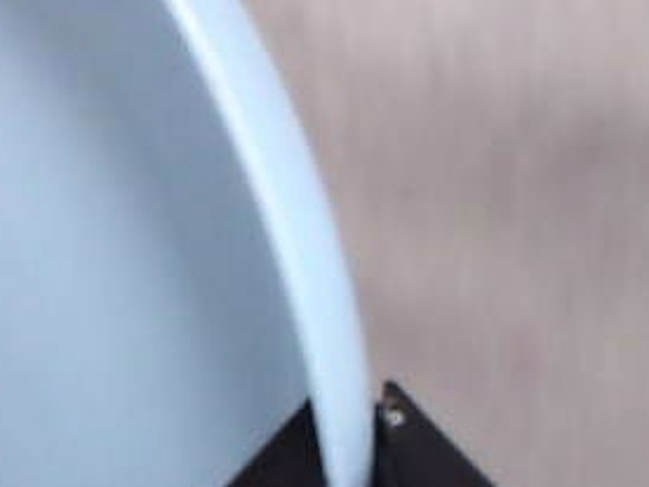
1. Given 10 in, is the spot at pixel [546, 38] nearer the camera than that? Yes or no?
No.
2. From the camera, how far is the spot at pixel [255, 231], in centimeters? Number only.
13.1
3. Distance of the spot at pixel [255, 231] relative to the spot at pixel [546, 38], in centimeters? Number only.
56.3
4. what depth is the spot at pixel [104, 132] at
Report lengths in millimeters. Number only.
145
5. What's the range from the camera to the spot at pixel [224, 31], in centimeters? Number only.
10.2
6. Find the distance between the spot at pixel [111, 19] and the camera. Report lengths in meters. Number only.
0.132
